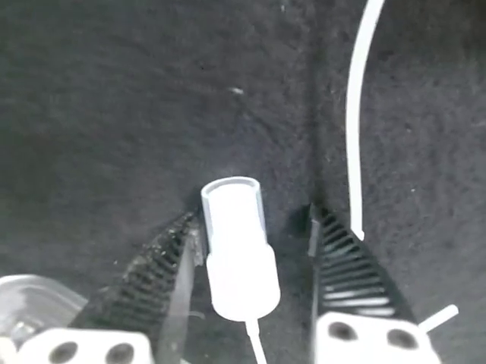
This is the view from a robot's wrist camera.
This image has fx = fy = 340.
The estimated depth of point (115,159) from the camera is 10 centimeters.
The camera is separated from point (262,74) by 10 centimeters.
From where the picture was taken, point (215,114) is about 10 centimeters away.
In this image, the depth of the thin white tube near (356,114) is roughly 11 centimeters.
